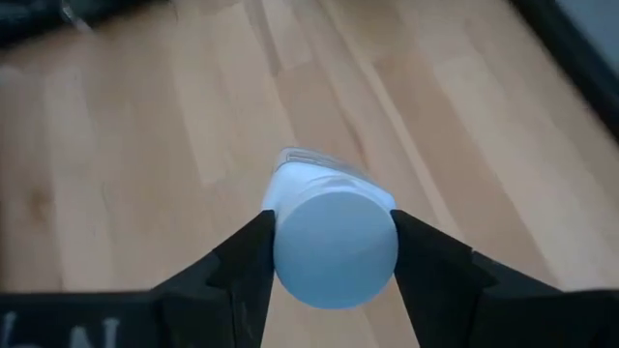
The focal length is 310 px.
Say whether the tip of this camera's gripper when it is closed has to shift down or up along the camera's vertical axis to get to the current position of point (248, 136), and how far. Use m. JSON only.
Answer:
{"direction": "up", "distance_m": 0.052}

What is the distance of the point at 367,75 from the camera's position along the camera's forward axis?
300 mm

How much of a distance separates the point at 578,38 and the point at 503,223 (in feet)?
0.571

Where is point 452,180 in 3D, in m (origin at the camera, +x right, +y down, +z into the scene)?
(0.119, 0.007, 0.261)

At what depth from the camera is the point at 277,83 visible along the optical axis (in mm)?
311

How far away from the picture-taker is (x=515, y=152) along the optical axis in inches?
10.24

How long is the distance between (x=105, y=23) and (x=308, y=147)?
29.4cm

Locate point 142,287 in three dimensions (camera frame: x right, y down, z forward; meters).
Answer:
(-0.145, 0.101, 0.270)

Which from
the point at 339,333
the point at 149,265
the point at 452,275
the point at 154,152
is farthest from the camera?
the point at 154,152

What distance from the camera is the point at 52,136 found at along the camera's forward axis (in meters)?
0.328

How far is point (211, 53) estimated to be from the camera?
0.332m

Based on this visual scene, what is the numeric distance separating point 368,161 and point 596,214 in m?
0.177

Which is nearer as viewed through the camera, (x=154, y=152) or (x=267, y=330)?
(x=267, y=330)

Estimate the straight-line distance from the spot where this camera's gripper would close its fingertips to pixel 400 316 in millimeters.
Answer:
168

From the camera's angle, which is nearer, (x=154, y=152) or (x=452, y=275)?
(x=452, y=275)

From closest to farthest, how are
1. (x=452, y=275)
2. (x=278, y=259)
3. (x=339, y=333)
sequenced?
1. (x=452, y=275)
2. (x=278, y=259)
3. (x=339, y=333)

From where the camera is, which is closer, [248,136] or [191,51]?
[248,136]

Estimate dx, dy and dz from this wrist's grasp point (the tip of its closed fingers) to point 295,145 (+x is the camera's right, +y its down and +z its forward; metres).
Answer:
(-0.024, -0.043, 0.180)

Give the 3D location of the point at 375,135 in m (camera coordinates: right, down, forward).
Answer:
(0.059, -0.032, 0.281)

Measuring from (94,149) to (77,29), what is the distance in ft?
0.538

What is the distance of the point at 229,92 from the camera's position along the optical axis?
315 millimetres

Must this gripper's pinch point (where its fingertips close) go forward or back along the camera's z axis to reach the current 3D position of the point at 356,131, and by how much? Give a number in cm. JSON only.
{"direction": "forward", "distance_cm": 17.6}

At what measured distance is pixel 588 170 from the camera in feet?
0.813

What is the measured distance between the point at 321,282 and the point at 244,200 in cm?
19.7

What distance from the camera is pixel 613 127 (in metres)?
0.252

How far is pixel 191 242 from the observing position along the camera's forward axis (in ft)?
0.903

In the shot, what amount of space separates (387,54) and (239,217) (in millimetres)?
209
